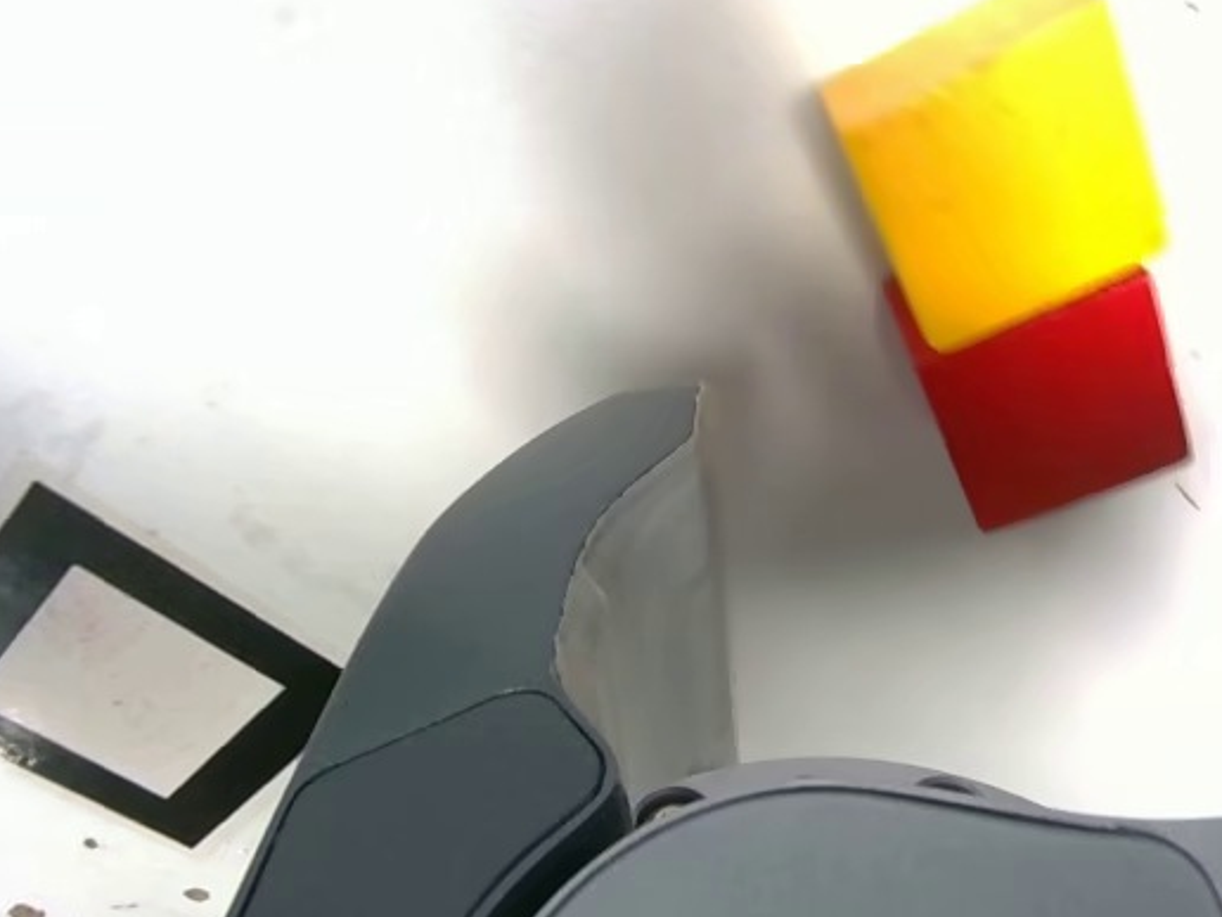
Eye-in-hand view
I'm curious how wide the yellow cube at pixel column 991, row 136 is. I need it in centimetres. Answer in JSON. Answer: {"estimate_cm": 3.9}
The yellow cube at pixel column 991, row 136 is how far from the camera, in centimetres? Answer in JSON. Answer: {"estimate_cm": 13.5}
